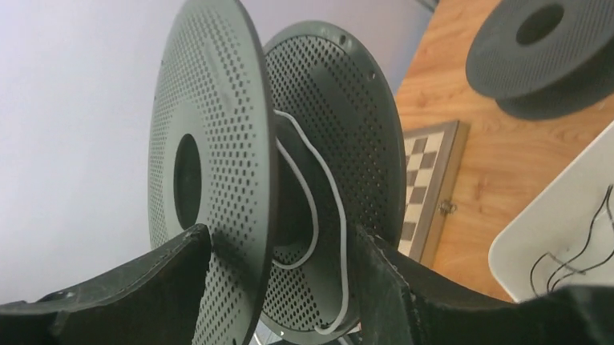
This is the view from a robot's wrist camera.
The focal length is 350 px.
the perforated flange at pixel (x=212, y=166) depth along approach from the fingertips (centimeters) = 2.4
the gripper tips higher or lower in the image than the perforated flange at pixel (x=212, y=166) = lower
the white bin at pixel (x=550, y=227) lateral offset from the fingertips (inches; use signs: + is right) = 10.6
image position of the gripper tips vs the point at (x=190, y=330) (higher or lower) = higher
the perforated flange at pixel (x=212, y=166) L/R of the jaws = left
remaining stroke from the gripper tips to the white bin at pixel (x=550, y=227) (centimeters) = 11.1
